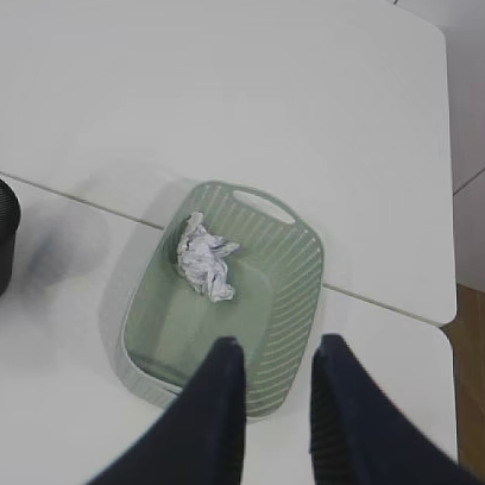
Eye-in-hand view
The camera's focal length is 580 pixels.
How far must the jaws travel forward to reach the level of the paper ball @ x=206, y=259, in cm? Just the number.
39.8

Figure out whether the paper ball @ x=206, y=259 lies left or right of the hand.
left

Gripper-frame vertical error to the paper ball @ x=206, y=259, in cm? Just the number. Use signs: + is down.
18.4

